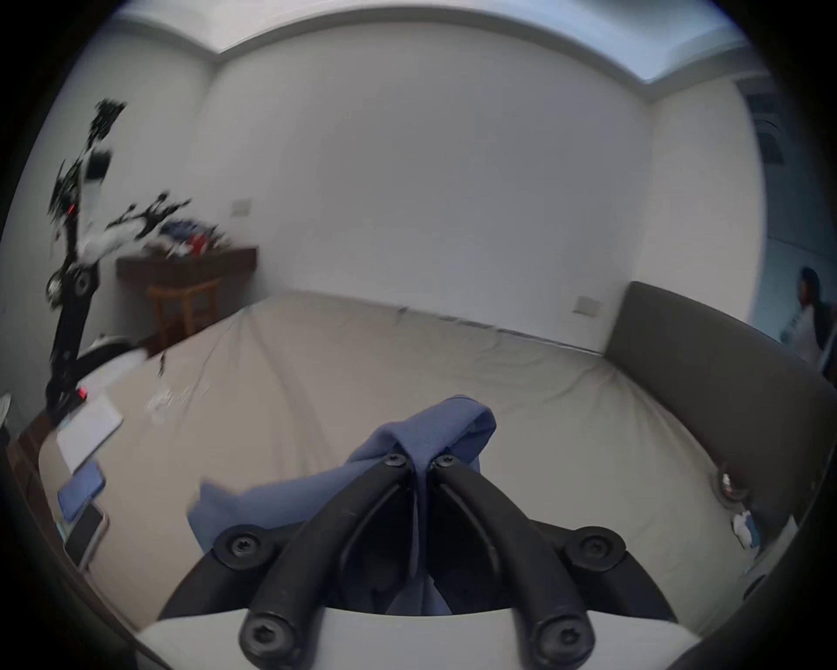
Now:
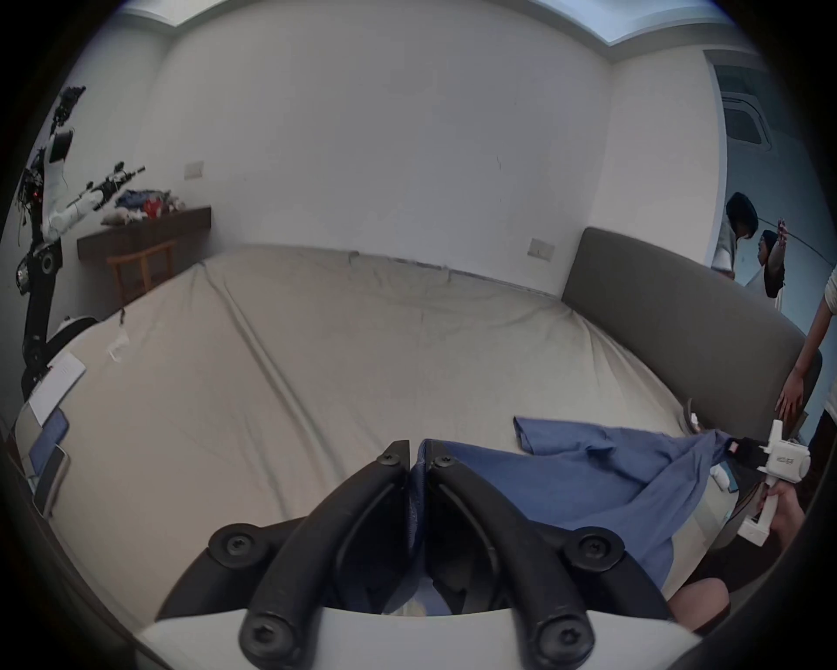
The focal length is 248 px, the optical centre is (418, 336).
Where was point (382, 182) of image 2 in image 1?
[432, 238]
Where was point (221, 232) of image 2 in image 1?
[267, 275]
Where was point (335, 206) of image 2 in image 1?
[384, 259]
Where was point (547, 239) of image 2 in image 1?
[592, 295]
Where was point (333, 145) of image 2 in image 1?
[382, 196]
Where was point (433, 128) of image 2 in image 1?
[482, 181]
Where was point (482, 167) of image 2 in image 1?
[530, 223]
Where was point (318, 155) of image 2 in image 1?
[367, 206]
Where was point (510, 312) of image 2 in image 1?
[558, 379]
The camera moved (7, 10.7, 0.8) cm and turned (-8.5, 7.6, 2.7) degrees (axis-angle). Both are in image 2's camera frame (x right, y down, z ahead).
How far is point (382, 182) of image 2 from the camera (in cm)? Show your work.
Same point in image 1: (432, 238)
Lens distortion: too large to triangulate
Estimated depth ≈ 108.1 cm
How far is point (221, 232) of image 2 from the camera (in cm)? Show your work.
Same point in image 1: (267, 275)
Lens distortion: too large to triangulate
Estimated depth ≈ 109.4 cm
